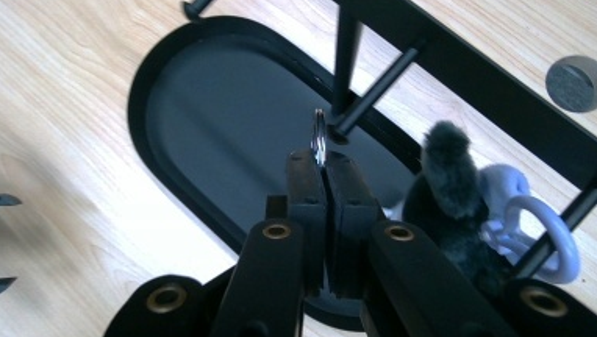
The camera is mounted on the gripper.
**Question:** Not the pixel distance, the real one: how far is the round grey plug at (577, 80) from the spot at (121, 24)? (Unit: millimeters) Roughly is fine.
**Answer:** About 406mm.

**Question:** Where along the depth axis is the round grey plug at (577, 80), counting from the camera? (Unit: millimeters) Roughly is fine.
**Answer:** That's 285mm.

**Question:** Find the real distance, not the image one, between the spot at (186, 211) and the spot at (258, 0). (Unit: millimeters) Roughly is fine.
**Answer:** roughly 202mm

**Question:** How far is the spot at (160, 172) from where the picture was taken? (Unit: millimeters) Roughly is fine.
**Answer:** Close to 293mm.

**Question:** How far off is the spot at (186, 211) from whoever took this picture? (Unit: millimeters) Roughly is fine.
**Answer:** It's about 292mm away.

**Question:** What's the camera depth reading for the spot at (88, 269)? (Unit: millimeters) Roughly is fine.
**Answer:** Its depth is about 292mm.

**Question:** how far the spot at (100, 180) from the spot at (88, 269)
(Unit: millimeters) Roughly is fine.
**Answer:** Somewhere around 79mm.

